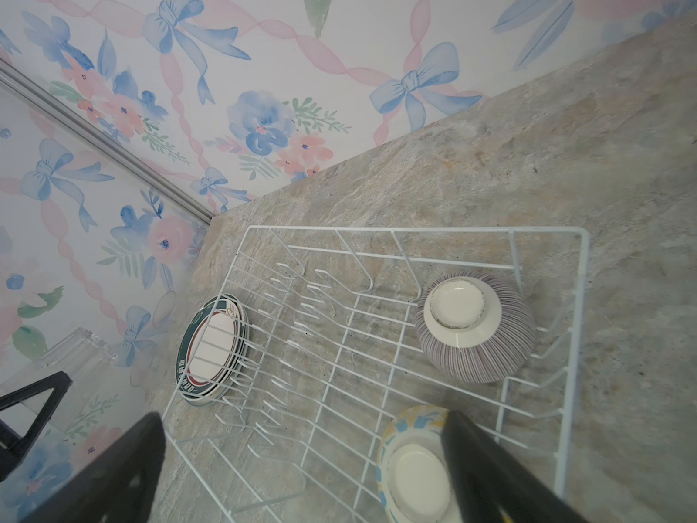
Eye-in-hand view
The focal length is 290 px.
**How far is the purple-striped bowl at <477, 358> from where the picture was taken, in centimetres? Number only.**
29.6

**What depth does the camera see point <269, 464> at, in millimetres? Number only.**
413

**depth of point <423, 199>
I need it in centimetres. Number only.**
48.6

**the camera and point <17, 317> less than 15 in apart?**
no

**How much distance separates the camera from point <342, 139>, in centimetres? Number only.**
61.7

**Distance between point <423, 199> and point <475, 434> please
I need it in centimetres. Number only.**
43.0

